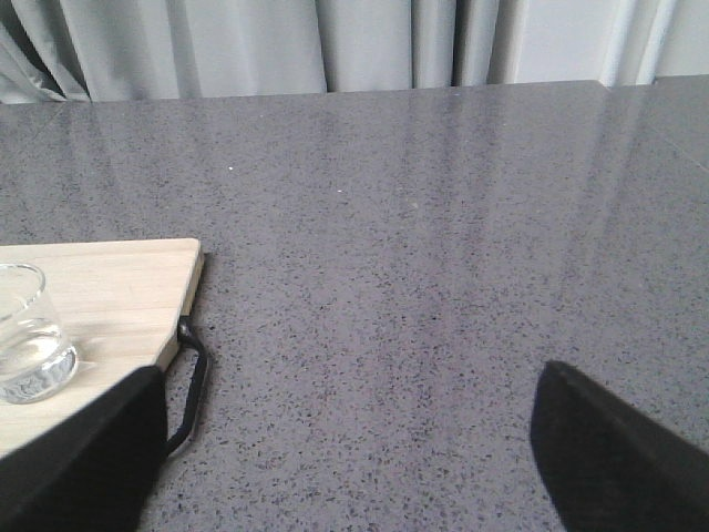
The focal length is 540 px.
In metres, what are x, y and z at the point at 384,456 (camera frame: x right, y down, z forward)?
(0.014, 0.105, 0.284)

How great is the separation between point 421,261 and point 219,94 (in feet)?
1.392

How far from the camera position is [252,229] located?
453 mm

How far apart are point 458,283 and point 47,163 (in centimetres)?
43.1

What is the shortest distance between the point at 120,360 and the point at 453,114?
1.506 ft

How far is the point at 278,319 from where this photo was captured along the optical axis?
0.366m

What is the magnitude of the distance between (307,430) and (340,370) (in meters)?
0.045

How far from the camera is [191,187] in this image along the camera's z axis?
1.672 feet

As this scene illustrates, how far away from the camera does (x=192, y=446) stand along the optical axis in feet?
0.953

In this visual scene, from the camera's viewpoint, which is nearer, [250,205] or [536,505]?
[536,505]

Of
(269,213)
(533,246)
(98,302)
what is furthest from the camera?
(269,213)

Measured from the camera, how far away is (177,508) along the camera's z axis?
0.263 metres

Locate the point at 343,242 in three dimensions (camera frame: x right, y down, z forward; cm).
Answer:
(-1.2, -1.0, 43.6)

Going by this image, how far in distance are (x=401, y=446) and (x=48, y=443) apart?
0.750ft

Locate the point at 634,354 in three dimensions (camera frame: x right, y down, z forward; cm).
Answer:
(16.9, 6.1, 33.6)

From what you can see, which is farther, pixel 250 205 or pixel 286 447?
pixel 250 205

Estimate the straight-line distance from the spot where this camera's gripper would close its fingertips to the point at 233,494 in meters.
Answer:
0.184

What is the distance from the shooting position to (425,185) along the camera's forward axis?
1.660 feet

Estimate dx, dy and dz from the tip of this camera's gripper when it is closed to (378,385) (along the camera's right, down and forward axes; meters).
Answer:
(0.011, 0.045, 0.203)

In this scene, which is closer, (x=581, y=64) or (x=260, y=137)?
(x=260, y=137)

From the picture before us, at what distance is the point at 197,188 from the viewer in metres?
0.508

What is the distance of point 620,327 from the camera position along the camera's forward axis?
13.96 inches

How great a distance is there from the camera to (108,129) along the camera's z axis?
24.21 inches

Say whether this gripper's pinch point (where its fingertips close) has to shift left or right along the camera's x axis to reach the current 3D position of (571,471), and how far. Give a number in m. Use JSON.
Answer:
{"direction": "right", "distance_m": 0.038}

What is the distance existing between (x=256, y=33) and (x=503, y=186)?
0.355 meters

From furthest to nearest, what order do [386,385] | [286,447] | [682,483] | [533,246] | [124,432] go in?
[533,246] → [386,385] → [286,447] → [124,432] → [682,483]

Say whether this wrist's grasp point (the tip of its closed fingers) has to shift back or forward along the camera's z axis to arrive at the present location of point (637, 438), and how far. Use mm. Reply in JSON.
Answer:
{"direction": "back", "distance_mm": 35}
